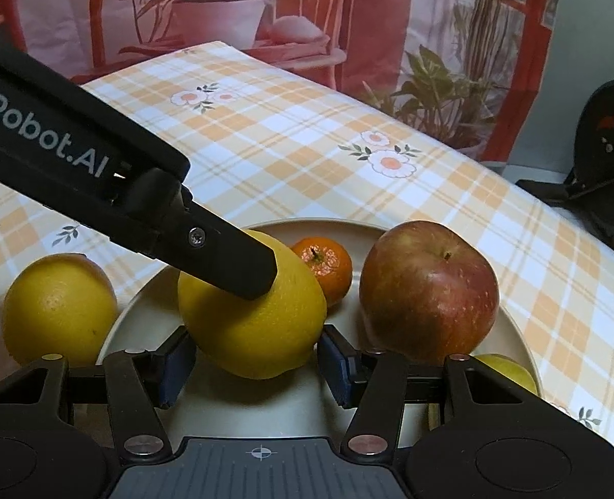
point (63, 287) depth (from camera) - 13.0 centimetres.
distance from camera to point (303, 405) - 15.7 centimetres.
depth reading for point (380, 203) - 26.2 centimetres.
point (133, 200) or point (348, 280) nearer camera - Point (133, 200).
